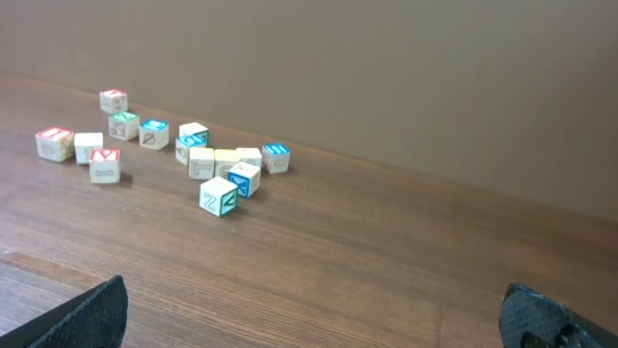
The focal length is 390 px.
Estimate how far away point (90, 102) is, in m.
0.66
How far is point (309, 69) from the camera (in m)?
0.60
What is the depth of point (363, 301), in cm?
35.5
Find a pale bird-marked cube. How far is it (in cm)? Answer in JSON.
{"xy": [56, 136], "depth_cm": 47.0}
